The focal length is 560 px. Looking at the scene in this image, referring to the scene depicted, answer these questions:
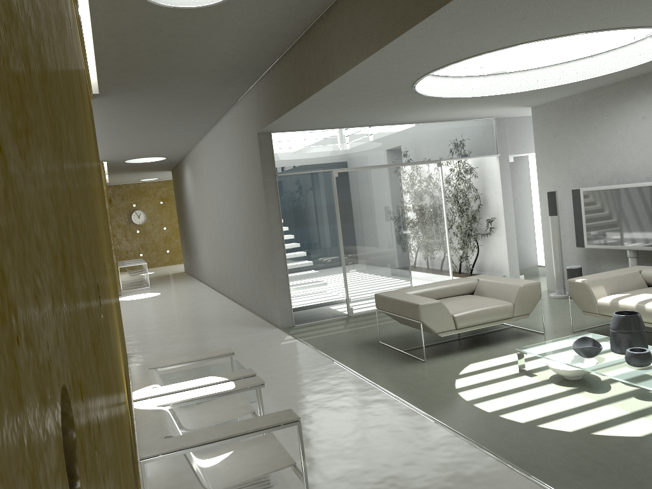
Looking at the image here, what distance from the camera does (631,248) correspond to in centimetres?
666

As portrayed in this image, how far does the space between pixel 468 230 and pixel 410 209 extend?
151 centimetres

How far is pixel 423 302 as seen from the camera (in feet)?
18.0

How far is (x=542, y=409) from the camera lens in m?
4.03

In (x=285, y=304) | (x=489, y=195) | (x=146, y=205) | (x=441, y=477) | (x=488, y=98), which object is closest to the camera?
(x=441, y=477)

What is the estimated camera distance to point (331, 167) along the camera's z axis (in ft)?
26.4

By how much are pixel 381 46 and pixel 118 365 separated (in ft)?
9.52

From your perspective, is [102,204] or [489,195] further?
[489,195]

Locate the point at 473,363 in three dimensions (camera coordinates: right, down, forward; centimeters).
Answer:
(138, 111, 527)

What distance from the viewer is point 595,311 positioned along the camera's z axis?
5603 millimetres

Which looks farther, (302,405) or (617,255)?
(617,255)

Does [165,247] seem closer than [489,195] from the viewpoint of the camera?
No

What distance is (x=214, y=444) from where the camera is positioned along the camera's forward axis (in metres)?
2.46

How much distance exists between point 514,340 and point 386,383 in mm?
1699

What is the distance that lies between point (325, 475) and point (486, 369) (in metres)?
2.20

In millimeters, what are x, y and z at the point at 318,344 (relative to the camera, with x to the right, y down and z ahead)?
(-87, 1183, 6701)

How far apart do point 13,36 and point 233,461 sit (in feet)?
9.14

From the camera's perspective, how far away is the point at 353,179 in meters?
8.12

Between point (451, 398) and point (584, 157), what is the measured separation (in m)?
4.49

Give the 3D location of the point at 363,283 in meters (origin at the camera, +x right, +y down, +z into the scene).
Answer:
(0.55, 0.56, 8.21)

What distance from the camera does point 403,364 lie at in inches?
216

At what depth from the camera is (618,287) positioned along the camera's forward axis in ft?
18.8

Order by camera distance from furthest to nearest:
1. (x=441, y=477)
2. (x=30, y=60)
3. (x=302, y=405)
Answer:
(x=302, y=405) → (x=441, y=477) → (x=30, y=60)
